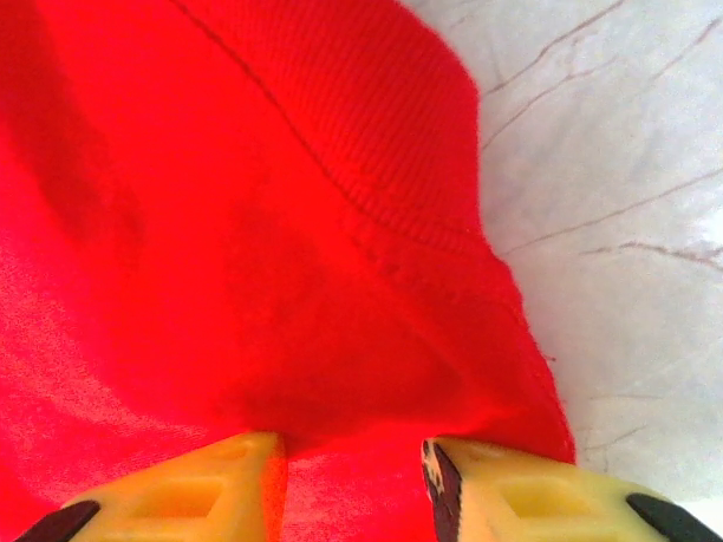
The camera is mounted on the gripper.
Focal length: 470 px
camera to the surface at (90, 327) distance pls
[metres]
About 0.090 metres.
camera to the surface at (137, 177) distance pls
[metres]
About 0.076 metres.
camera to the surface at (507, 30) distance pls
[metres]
About 0.060 metres.
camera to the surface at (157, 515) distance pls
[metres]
About 0.067 metres.
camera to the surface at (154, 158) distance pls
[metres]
About 0.074 metres.
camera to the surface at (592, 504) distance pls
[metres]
About 0.063 metres.
